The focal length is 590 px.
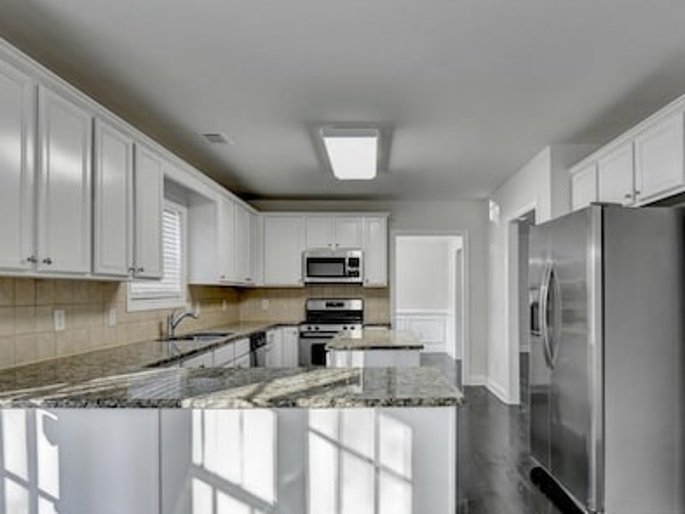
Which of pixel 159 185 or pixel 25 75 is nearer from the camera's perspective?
pixel 25 75

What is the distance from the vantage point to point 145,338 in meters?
4.61

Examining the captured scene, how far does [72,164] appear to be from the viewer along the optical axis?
115 inches

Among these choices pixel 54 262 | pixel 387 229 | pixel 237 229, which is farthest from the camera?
pixel 387 229

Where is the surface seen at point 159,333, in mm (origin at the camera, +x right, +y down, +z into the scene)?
(-1443, 621, 4859)

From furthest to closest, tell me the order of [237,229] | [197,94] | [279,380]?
[237,229]
[197,94]
[279,380]

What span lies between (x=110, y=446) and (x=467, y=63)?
2419 millimetres

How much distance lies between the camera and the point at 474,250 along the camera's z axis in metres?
7.45

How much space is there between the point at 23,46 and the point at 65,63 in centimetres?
22

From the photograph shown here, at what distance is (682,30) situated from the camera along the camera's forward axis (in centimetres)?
263

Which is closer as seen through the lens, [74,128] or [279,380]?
[279,380]

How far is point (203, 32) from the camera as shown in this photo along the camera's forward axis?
2.85 meters

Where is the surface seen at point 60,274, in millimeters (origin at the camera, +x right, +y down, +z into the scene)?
(-1264, 84, 2814)

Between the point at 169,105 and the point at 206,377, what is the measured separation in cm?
213

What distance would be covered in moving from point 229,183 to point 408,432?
205 inches

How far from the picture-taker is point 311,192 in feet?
23.3

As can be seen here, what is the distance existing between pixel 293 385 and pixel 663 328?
2.06 metres

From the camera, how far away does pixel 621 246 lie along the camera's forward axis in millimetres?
3001

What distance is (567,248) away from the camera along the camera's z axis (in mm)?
3328

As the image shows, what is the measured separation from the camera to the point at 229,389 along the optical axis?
2.18 metres

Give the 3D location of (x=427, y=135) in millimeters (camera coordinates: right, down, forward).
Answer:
(660, -925, 4461)

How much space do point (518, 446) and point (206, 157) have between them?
370cm

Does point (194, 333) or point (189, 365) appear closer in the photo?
point (189, 365)
